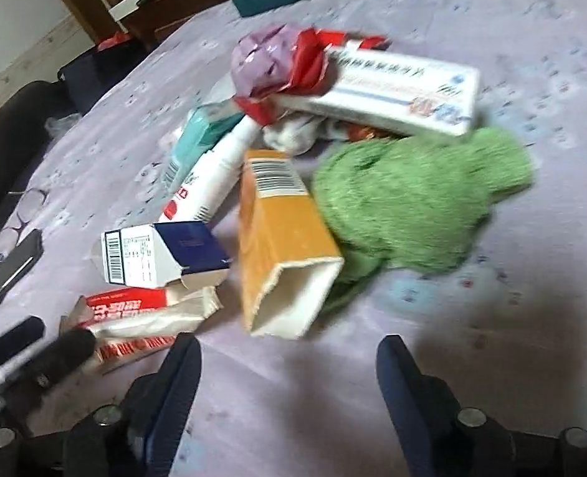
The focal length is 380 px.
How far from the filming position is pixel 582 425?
0.099m

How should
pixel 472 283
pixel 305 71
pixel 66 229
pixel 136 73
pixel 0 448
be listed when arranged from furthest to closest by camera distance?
pixel 136 73 > pixel 66 229 > pixel 305 71 > pixel 472 283 > pixel 0 448

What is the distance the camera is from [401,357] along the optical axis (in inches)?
3.96

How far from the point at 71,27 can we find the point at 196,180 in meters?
1.820

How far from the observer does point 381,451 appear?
0.130 meters

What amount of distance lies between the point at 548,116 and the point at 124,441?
0.880ft

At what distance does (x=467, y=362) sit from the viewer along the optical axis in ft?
0.455

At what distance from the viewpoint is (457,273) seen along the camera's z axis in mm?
166

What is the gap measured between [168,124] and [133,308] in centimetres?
28.3

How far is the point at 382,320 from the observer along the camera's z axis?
0.168 metres

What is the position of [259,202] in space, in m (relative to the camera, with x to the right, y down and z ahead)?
(-0.015, -0.016, 0.170)

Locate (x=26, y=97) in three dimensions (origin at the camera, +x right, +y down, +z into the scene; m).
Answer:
(-1.043, -0.558, 1.158)

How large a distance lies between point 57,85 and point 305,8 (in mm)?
1201

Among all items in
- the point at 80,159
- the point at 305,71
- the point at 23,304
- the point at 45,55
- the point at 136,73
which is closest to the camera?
the point at 305,71

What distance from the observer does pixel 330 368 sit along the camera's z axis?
164mm

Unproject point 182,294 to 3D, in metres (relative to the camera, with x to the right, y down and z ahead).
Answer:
(-0.058, 0.029, 0.193)

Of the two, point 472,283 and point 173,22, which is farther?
point 173,22

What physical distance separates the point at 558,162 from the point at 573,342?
0.347ft

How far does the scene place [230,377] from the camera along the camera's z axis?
0.181 m

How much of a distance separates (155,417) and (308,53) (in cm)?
17.4

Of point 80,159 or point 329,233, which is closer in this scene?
point 329,233

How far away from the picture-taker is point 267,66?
18.3 cm

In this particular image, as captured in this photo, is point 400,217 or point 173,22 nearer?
point 400,217
